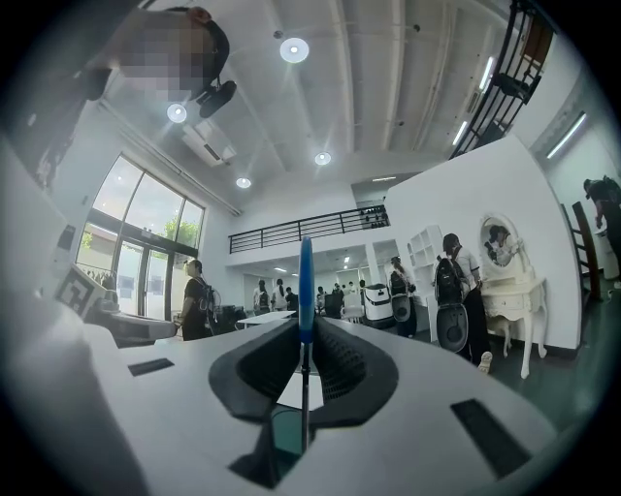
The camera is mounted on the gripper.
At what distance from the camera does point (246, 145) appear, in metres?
4.26 m
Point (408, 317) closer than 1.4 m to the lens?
no
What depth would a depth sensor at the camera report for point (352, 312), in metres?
3.32 m
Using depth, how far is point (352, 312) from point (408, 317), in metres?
1.45 m
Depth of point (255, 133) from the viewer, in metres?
3.91 m
